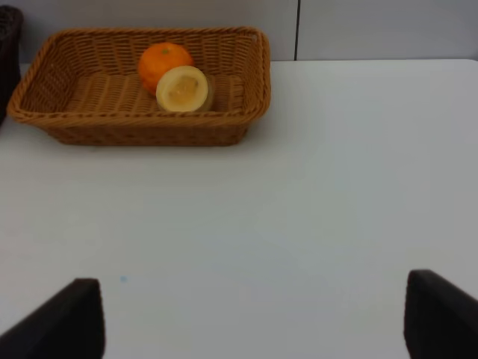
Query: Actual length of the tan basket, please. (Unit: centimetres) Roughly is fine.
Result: 29
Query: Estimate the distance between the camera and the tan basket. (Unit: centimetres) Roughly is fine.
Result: 47
